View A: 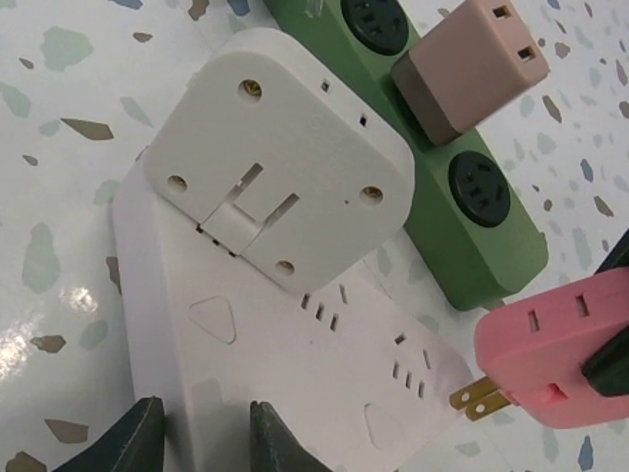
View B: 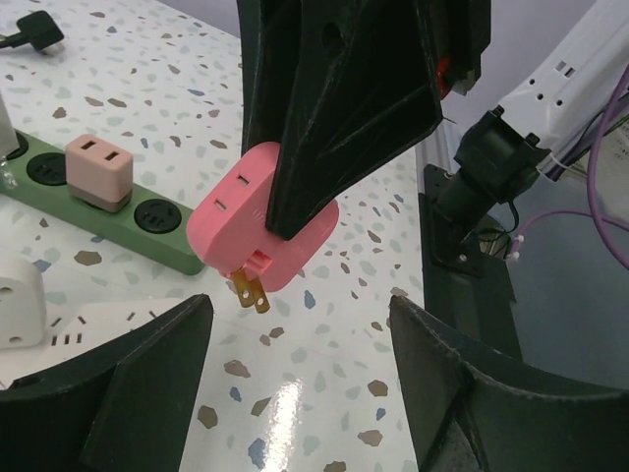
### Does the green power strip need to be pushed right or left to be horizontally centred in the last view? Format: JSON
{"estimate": "right"}

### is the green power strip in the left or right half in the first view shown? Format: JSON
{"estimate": "right"}

